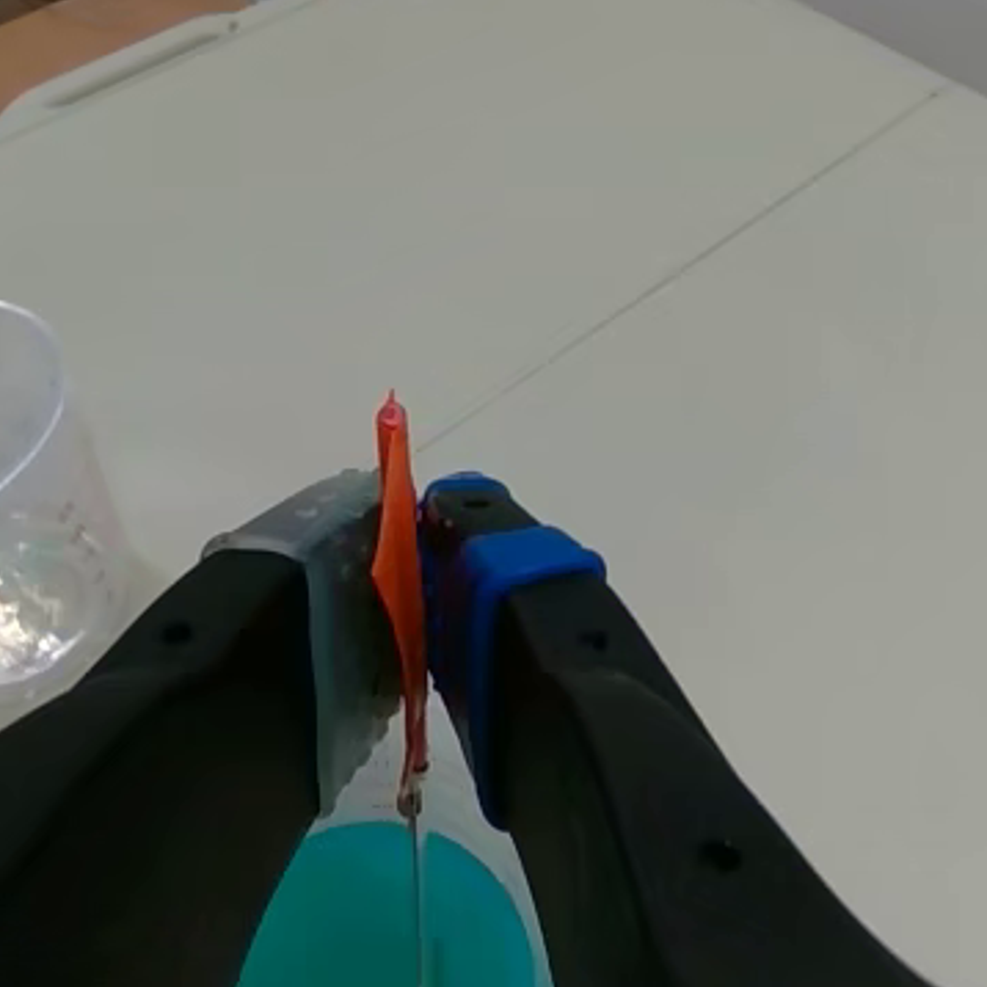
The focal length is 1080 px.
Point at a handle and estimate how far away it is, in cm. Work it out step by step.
Position in the image: (153, 53)
Opposite edges: (4, 117), (233, 16)
Apparent size = √((233 - 4)² + (117 - 16)²) = 250 px
Actual size ≈ 12.2 cm
Depth = focal length × actual size / apparent size = 1080 × 12.2 / 250 = 52.7 cm
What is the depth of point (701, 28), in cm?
52.8
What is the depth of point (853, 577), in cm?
35.1
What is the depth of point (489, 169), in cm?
46.5
